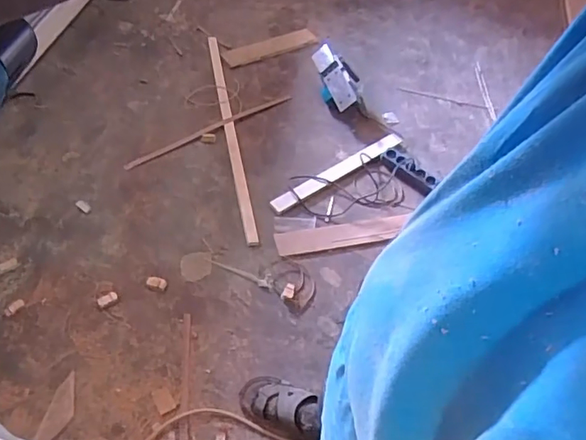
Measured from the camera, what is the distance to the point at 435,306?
27.8 cm

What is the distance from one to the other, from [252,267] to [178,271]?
22.3 cm

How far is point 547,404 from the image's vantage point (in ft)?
0.689

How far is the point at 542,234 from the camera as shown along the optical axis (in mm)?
219

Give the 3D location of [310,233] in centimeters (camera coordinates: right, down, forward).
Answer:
(5.2, 4.3, 168.7)

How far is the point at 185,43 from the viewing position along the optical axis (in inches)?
91.78

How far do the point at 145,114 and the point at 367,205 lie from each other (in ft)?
2.949

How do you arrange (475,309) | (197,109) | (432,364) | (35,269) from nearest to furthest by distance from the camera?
(475,309) < (432,364) < (35,269) < (197,109)

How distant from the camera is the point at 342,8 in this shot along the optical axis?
2584 mm

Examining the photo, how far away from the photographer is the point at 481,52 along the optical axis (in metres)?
2.556

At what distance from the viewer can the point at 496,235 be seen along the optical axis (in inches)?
9.88

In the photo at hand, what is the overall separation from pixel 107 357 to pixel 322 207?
2.732 ft

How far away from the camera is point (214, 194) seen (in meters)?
1.726

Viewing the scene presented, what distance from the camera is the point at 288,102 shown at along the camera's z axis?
6.850ft

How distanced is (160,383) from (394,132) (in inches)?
50.73

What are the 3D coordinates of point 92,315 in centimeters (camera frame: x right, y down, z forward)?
(-56.1, 26.9, 140.9)

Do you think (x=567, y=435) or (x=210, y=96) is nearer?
(x=567, y=435)

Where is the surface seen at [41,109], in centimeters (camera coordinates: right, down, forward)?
(-95.9, -42.4, 190.1)

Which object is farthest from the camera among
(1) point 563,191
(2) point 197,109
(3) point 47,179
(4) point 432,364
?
(2) point 197,109

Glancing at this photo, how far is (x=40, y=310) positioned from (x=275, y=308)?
66.2 cm

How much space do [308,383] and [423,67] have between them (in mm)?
1632

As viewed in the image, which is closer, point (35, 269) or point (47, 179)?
point (35, 269)

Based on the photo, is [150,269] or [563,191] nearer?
[563,191]
